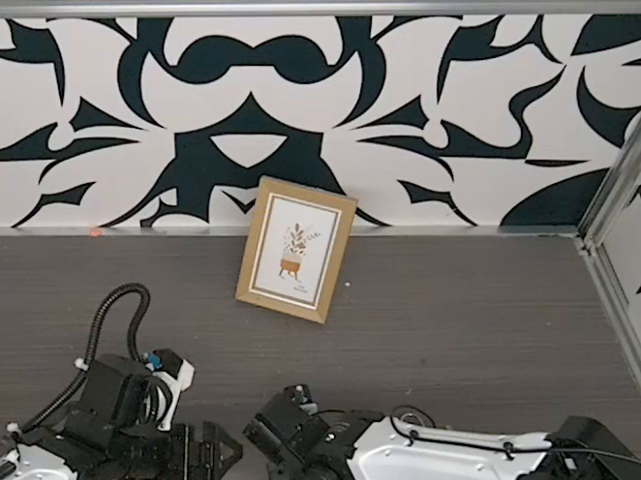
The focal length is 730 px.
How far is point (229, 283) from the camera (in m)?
1.14
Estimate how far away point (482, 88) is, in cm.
108.5
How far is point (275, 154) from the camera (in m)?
1.18
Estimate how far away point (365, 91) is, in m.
1.09
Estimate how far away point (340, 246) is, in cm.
106.9
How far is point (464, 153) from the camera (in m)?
1.18
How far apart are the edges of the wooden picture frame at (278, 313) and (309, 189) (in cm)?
19.4
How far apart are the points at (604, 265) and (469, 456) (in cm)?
87.2
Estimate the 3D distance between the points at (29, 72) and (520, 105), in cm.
73.0
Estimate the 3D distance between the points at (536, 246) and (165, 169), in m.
0.65
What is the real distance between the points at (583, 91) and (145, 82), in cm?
64.9
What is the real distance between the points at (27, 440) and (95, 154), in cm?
63.4
